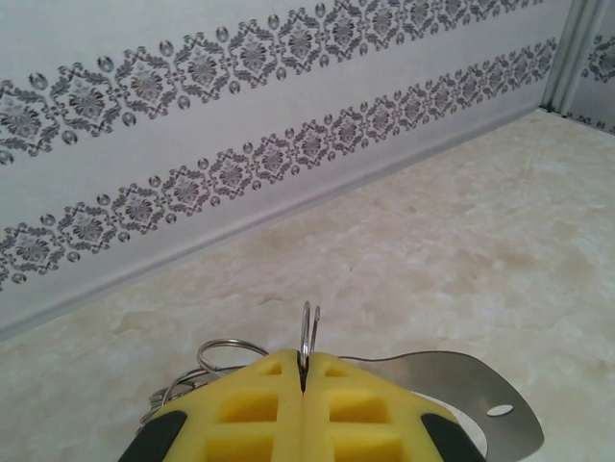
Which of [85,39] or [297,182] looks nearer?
[85,39]

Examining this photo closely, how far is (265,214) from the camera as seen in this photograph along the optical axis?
542 mm

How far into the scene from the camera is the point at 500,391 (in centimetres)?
31.8

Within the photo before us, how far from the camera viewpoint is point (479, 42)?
0.572m

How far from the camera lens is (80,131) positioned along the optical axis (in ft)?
1.244

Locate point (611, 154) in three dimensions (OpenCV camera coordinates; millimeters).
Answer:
(456, -117, 549)

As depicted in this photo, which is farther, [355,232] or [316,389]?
[355,232]

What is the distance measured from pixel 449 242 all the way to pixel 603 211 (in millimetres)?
201

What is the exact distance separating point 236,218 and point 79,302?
0.222m

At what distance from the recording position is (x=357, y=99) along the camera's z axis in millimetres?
521

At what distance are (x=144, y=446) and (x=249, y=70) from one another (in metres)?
0.435

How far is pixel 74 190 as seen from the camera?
0.405m

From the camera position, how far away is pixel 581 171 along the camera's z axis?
52.6 centimetres

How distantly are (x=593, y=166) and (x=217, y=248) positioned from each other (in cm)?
53.9

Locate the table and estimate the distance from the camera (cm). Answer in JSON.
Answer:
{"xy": [461, 241], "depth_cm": 45.1}

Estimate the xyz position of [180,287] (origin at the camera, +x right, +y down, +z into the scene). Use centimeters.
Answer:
(-14.3, 6.3, 44.7)

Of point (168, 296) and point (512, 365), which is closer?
point (512, 365)

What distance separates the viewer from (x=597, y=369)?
12.58 inches
